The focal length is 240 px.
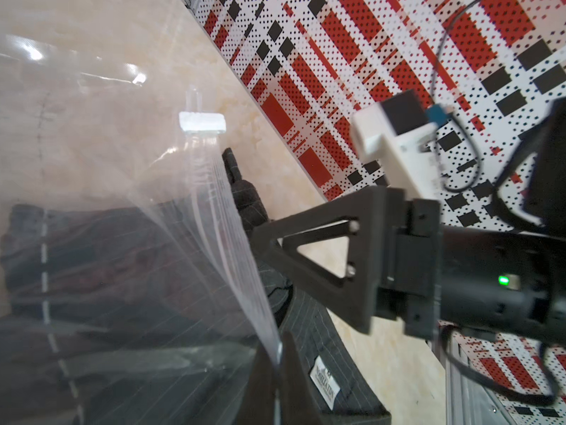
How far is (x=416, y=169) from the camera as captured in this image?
0.168 meters

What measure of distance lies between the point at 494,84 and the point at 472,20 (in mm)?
72

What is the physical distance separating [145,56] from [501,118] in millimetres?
422

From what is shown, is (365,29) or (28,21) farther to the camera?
(365,29)

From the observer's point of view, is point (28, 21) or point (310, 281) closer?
point (310, 281)

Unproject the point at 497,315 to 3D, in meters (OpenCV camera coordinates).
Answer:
(0.104, 0.047, 0.120)

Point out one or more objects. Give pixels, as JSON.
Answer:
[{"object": "white slider clip", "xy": [202, 122]}]

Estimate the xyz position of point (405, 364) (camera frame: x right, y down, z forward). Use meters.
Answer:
(0.165, 0.191, 0.329)

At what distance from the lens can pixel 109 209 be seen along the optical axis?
6.68 inches

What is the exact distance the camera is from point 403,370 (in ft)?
1.047

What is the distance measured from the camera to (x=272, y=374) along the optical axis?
0.239 feet

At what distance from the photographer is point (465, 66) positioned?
29.4 cm

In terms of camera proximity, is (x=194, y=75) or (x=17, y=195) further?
(x=194, y=75)

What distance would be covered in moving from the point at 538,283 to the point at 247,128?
293mm

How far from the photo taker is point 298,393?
66mm

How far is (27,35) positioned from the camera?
18.1cm

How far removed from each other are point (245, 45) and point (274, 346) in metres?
0.456

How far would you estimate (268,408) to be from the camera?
0.201 ft
